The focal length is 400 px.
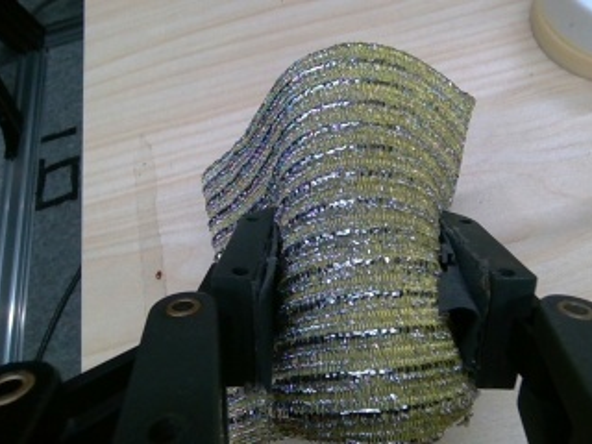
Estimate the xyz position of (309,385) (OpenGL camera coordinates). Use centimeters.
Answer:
(0.3, -3.0, -7.3)

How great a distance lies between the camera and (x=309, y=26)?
0.19m

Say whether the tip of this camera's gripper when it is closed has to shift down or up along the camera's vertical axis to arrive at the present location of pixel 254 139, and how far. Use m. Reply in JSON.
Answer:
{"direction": "up", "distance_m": 0.032}

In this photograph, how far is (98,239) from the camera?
0.579 feet

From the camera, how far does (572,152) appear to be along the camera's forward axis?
0.469 ft

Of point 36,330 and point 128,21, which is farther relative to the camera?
point 36,330

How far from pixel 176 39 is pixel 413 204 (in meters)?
0.17

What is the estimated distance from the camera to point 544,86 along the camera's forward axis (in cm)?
15.4

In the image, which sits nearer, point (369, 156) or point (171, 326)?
point (171, 326)

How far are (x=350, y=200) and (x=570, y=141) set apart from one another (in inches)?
4.48

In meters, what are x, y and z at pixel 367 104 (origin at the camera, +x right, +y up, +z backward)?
(0.016, 0.027, -0.091)

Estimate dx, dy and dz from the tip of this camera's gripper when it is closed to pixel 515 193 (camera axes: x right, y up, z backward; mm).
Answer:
(64, 18, -30)

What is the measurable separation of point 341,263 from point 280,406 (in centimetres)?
2.9

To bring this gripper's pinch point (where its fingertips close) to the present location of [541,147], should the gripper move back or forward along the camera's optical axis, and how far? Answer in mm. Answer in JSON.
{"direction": "forward", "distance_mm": 34}

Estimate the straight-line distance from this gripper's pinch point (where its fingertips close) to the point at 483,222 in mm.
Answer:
59

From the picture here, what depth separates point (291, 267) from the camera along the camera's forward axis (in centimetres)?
8.4

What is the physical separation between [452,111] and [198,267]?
4.28 inches

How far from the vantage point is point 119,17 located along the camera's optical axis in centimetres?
22.0

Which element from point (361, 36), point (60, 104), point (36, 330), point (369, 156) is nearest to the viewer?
point (369, 156)

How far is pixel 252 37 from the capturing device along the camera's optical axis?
19.5 centimetres

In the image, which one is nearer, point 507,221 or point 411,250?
point 411,250

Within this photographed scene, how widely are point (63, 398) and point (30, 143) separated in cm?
122.0

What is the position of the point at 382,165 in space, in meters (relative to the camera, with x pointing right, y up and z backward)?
(0.019, 0.012, -0.087)

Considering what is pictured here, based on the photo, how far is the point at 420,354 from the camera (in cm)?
7.2

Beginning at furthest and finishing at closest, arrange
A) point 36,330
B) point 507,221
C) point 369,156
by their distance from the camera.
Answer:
point 36,330
point 507,221
point 369,156

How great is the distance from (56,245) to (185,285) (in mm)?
927

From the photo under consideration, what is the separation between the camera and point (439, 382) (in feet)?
0.23
